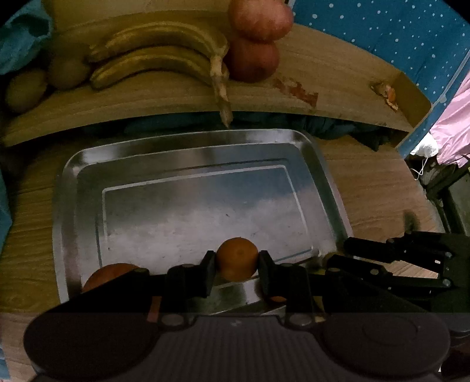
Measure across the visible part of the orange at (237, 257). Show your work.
Physical span ≈ 3.0 cm
Edge pixels: (237, 237), (237, 281)
Span in the image = 281 - 237 = 44 px
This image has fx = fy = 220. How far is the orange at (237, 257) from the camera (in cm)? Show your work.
Distance from the camera = focal length · physical span / span in the image = 220 · 3.0 / 44 = 15.0 cm
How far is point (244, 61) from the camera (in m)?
0.188
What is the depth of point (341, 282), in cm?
8.2
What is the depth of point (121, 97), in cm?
17.5
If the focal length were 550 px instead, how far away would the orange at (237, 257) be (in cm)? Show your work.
Distance from the camera = focal length · physical span / span in the image = 550 · 3.0 / 44 = 37.5 cm
